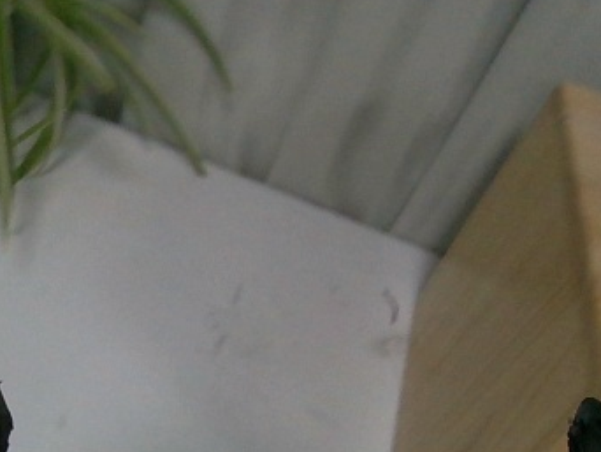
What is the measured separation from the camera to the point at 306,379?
490mm

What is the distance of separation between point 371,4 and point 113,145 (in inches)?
9.82

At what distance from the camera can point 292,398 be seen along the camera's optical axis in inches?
18.63

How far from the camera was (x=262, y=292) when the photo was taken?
1.765 feet

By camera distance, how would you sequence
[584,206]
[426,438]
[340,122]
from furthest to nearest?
[340,122] → [426,438] → [584,206]

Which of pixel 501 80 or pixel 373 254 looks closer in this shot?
pixel 501 80

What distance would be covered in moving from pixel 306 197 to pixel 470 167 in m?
0.15

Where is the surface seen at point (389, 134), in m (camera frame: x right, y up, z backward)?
(0.070, 0.074, -0.582)

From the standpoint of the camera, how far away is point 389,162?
0.60 meters

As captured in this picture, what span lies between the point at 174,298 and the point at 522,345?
0.26 metres

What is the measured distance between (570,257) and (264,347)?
23.6 cm

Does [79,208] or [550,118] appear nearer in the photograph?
[550,118]

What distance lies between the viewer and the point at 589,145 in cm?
40.3

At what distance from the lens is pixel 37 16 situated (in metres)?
0.44

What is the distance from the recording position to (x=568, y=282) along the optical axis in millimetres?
317

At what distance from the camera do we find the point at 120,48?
0.56 metres

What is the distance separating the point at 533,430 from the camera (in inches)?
11.26

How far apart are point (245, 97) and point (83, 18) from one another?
145mm

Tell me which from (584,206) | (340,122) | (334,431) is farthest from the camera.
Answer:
(340,122)

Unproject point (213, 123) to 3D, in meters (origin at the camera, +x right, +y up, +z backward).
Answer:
(-0.077, 0.089, -0.612)

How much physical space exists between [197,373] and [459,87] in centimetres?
28.6

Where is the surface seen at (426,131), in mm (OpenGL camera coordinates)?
(98, 75, -573)

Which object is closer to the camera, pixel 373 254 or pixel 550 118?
pixel 550 118
